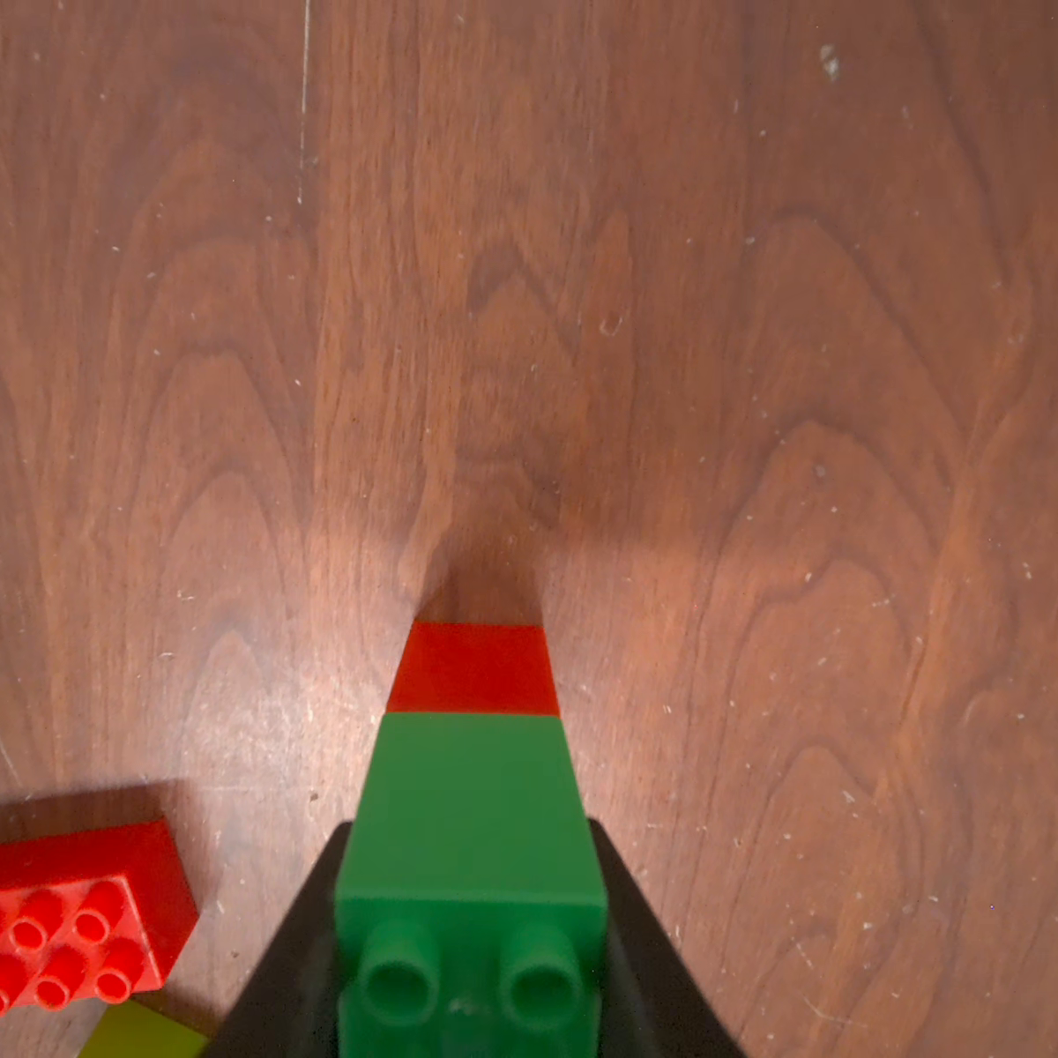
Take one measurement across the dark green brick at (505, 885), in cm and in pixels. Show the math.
Actual size ≈ 3.0 cm
Edges: (337, 885), (603, 885)
Size in pixels = 603 − 337 = 266 px
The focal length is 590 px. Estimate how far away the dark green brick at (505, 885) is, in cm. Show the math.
Depth = focal length × actual size ÷ size in pixels = 590 × 3.0 ÷ 266 = 6.7 cm
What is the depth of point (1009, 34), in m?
0.118
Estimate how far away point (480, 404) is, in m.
0.134
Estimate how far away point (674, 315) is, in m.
0.129
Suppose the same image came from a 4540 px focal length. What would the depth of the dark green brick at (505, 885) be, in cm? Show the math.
Depth = focal length × actual size ÷ size in pixels = 4540 × 3.0 ÷ 266 = 51.2 cm
